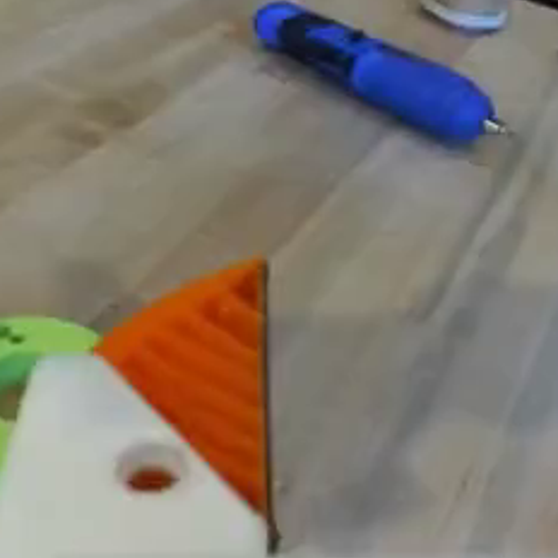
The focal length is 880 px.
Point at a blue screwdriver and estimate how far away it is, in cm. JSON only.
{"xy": [393, 80], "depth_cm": 62.0}
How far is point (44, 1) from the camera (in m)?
0.71
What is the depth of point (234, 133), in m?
0.58
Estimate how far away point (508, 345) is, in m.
0.45
